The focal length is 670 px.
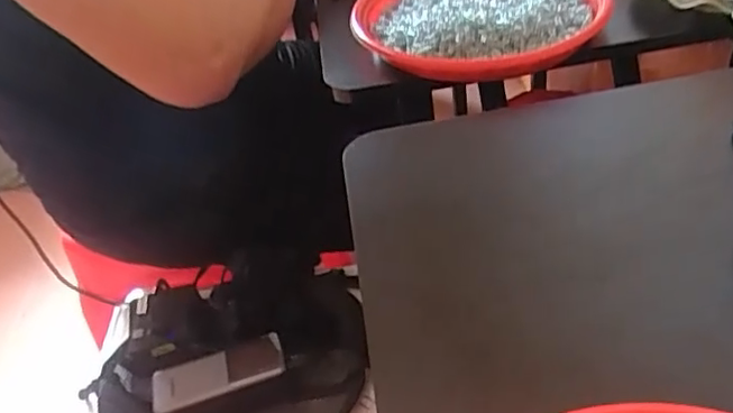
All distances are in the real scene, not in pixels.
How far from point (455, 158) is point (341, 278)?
0.355 meters

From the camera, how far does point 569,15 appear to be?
1.996 feet

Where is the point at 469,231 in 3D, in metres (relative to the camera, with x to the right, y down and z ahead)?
(0.068, 0.016, 0.429)

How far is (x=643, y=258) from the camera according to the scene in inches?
15.99

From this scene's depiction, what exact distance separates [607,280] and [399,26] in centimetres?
33.8

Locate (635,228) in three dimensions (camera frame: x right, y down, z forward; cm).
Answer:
(17.7, 1.4, 42.0)

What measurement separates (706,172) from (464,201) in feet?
0.570

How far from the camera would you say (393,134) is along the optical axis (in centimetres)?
53.5

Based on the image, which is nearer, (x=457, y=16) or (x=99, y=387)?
(x=457, y=16)

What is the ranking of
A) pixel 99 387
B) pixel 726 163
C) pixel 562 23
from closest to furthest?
1. pixel 726 163
2. pixel 562 23
3. pixel 99 387

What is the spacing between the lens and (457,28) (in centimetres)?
57.9

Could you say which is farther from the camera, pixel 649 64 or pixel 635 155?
pixel 649 64

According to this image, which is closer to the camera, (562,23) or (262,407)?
(562,23)

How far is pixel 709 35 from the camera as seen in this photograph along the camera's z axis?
59.4 cm

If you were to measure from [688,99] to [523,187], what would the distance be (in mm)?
162

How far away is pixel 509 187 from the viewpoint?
45.8 cm

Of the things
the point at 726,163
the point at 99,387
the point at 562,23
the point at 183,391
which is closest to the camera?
the point at 726,163

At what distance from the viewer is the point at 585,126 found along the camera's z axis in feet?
1.687

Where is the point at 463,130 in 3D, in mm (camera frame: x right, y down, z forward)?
(78, -59, 523)

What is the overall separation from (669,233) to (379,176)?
0.682 ft

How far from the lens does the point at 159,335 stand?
2.434 ft

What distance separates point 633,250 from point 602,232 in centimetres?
2.3

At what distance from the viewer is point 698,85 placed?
1.639 feet
